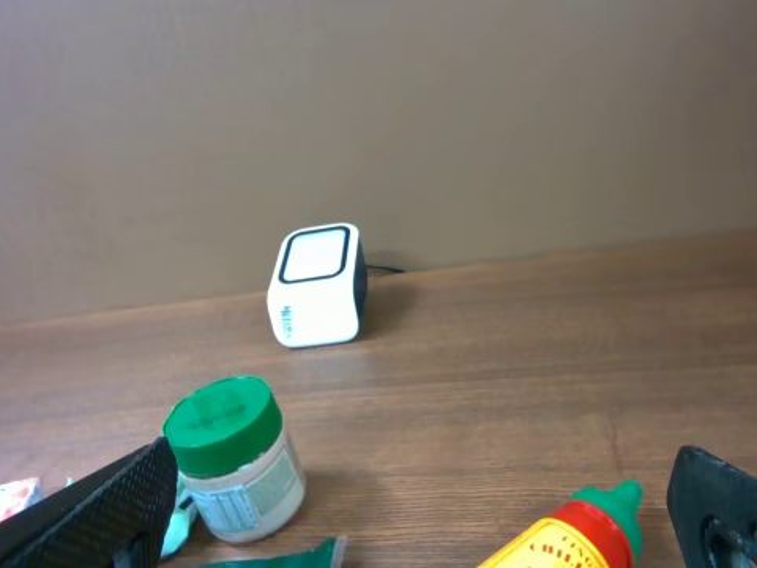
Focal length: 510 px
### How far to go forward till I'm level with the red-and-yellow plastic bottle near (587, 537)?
87 millimeters

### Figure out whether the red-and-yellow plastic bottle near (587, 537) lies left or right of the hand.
right

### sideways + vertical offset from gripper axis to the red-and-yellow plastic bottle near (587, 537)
73 millimeters to the right, 126 millimeters down

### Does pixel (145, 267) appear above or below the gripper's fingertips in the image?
above

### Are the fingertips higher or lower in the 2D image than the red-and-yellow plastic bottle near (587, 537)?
higher

